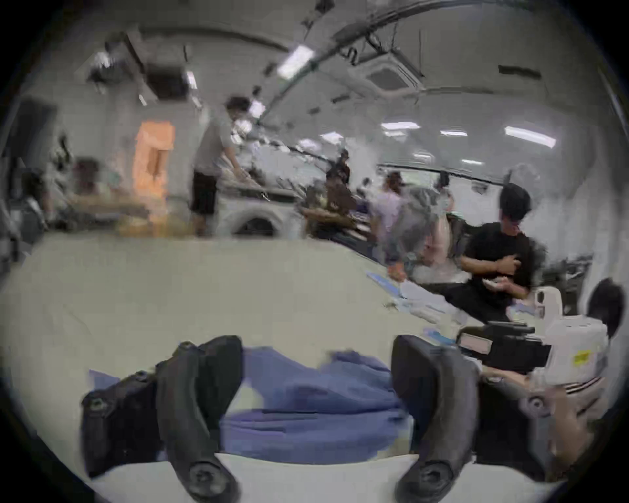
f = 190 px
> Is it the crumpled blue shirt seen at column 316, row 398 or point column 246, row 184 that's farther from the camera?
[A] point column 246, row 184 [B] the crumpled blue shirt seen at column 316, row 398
[A] point column 246, row 184
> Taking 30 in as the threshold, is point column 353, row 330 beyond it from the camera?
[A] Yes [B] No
[B] No
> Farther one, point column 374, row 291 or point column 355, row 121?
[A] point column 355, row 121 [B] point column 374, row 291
[A] point column 355, row 121
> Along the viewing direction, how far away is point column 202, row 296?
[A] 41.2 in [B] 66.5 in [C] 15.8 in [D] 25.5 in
[C] 15.8 in
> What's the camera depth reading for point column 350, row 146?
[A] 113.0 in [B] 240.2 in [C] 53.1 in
[B] 240.2 in
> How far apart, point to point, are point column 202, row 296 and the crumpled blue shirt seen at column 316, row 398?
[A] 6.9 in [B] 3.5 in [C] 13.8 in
[C] 13.8 in
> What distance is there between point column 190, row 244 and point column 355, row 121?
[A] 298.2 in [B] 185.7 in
[A] 298.2 in
